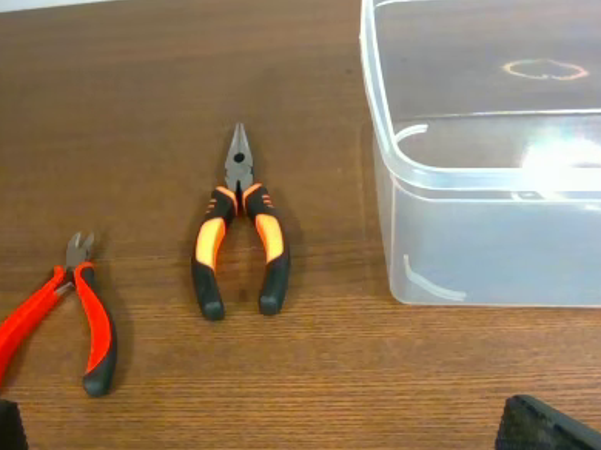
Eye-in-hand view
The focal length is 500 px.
If someone said the camera shows the orange-and-black-handled pliers located at (x=73, y=276) on the gripper's left, would you disagree or agree?
Answer:
agree
Is the orange-and-black-handled pliers located at (x=73, y=276) neither right of the centre nor in the exact middle of the photo?
Answer:
yes
With the camera held level facing south, which way from centre lies the container located at (x=563, y=82), west or east?
Answer:
west
